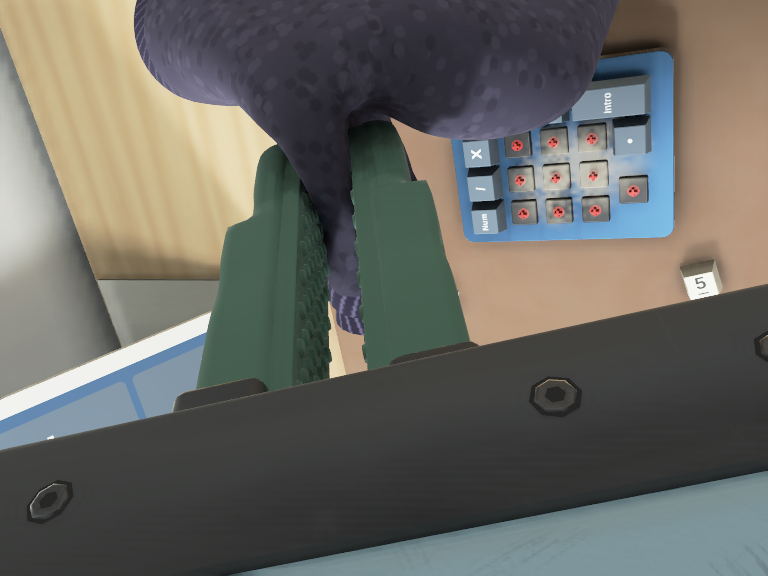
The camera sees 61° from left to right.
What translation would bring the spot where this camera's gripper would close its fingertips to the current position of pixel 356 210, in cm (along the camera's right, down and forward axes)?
(0.6, 1.3, -3.3)

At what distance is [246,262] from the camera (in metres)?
0.111

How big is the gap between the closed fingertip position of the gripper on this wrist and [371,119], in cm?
1.5

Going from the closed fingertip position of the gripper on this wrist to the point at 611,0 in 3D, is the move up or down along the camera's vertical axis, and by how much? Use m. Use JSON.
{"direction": "up", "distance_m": 0.048}

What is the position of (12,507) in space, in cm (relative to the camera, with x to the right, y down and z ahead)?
(-3.7, 2.2, 6.5)

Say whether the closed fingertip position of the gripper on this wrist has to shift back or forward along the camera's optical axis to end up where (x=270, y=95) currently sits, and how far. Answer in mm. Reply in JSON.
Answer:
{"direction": "back", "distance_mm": 31}

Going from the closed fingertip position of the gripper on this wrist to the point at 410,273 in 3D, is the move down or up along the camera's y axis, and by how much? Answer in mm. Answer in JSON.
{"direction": "down", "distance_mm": 25}

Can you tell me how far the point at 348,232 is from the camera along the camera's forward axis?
0.131 meters

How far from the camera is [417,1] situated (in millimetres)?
124

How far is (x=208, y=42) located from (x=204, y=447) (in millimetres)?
96

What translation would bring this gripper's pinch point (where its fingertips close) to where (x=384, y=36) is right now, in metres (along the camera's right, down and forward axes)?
(0.011, -0.019, -0.031)

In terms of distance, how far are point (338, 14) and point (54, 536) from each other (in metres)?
0.099

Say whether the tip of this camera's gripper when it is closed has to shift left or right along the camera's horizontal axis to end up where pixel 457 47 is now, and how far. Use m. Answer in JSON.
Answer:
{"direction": "right", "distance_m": 0.025}

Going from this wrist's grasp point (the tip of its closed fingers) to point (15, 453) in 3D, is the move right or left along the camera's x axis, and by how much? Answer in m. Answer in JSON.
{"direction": "left", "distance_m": 0.029}

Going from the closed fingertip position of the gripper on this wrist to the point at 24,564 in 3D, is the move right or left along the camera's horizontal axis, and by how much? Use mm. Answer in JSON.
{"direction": "left", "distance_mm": 22}

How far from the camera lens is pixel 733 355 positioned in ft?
0.195

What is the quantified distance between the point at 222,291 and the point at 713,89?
11.80 inches

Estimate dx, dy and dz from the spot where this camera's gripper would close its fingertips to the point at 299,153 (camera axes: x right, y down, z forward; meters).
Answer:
(-0.005, 0.002, -0.030)

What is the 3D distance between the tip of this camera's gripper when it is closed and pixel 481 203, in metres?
0.224

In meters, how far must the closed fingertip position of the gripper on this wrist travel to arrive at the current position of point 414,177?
0.030
